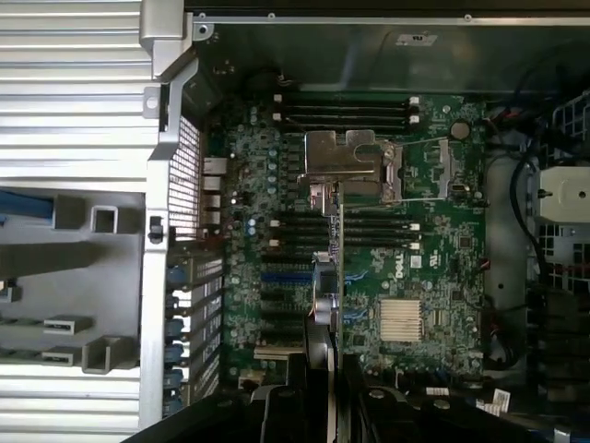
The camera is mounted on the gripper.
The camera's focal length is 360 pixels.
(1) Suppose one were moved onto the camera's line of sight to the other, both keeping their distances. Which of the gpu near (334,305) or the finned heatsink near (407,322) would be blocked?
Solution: the finned heatsink
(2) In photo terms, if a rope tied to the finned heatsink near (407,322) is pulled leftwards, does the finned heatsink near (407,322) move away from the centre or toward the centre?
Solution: toward the centre
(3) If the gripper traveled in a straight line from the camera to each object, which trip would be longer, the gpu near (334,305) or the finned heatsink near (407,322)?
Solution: the finned heatsink
